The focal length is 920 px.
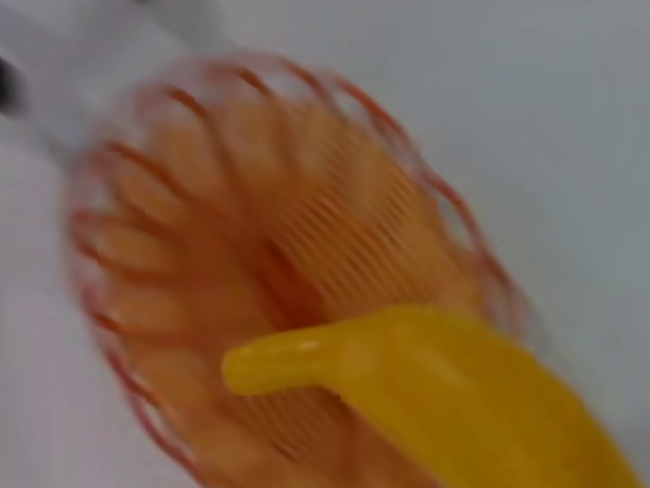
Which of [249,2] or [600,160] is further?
[249,2]

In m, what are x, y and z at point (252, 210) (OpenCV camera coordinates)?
(-0.027, -0.013, 0.355)

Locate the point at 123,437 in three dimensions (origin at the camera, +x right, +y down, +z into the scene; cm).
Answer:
(-7.0, 6.8, 32.9)

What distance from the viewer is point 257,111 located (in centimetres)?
37.0

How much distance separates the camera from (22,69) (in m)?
0.432

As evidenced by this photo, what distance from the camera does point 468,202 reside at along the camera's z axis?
1.151 feet

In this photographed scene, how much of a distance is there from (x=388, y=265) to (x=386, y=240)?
1.0 centimetres

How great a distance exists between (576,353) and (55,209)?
0.709ft

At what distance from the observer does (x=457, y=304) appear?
1.048ft

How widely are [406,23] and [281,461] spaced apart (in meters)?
0.200

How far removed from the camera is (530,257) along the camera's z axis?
33.4 centimetres

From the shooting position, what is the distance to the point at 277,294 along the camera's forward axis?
0.340 m

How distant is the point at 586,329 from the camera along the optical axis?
0.315m

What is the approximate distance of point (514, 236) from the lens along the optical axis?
34.0cm

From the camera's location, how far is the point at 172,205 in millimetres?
358

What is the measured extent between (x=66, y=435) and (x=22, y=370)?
0.111 ft

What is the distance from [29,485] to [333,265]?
13.0cm

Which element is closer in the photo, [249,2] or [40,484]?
[40,484]

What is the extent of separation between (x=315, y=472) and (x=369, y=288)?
0.224 feet

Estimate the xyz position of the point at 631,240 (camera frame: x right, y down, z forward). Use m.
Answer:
(0.112, -0.001, 0.329)
